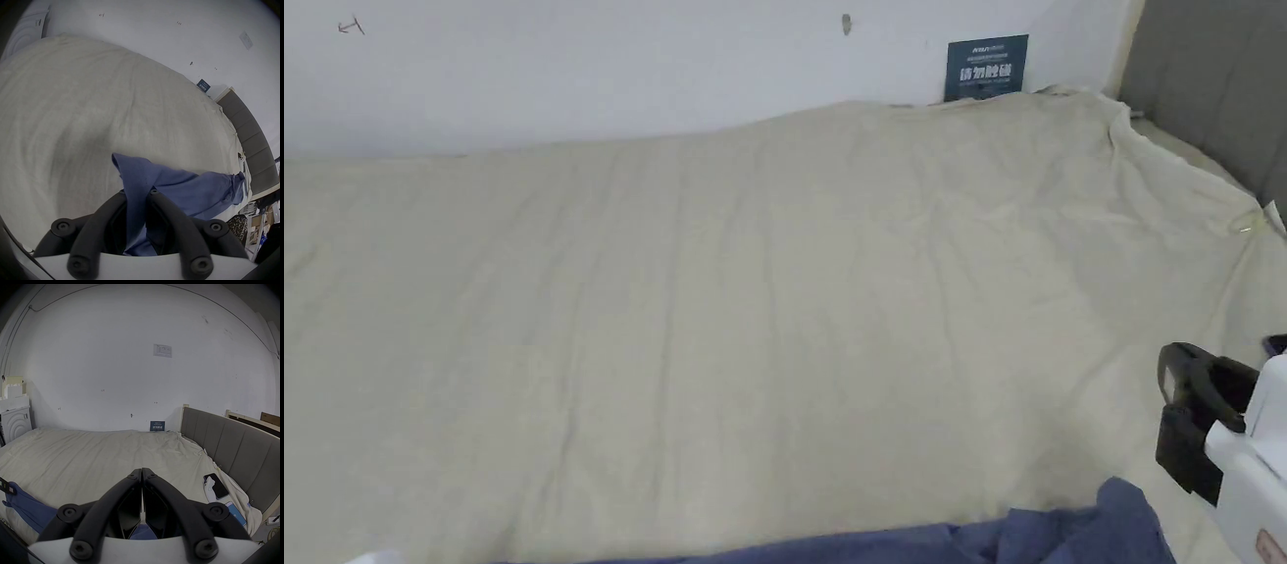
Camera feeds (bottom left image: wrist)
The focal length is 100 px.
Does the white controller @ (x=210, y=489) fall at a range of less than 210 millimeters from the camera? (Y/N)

N

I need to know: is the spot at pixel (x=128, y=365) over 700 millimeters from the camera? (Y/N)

Y

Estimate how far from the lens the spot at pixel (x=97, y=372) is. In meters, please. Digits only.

1.028

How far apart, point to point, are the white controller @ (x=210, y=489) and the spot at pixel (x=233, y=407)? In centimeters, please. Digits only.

160.1

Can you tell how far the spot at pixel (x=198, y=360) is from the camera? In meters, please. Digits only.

1.020

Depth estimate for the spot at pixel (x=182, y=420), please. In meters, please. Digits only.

1.092

